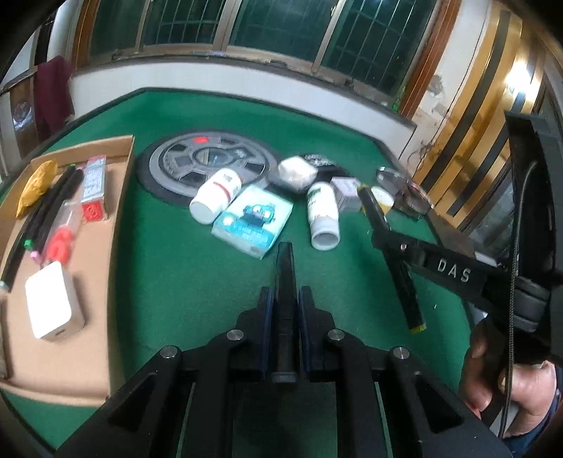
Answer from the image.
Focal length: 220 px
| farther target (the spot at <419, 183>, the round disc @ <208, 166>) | The spot at <419, 183>. |
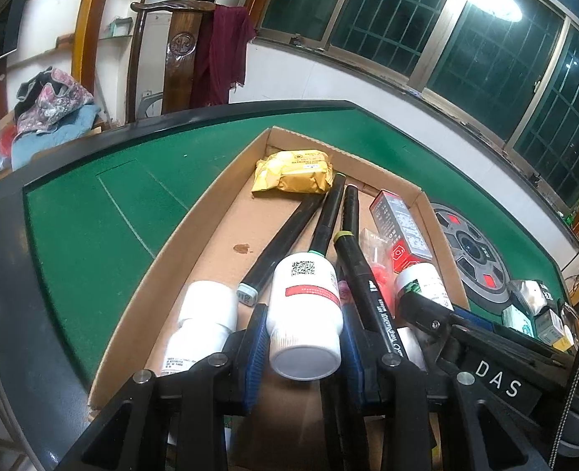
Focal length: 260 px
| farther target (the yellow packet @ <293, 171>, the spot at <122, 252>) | The yellow packet @ <293, 171>. |
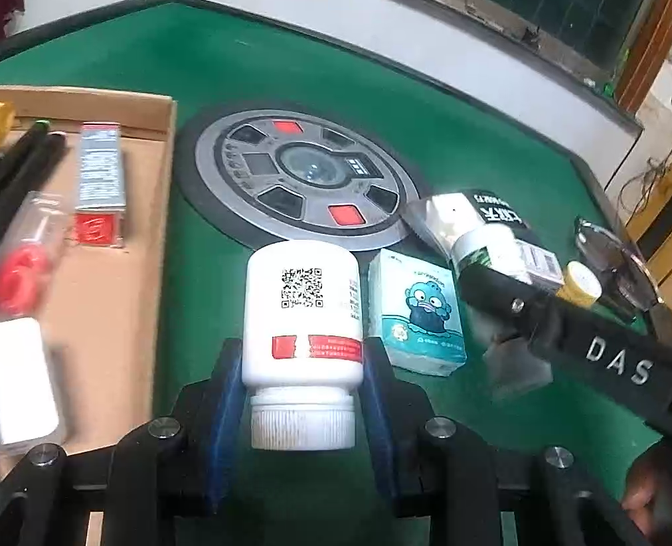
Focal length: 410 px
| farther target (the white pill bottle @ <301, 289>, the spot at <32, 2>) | The spot at <32, 2>. |
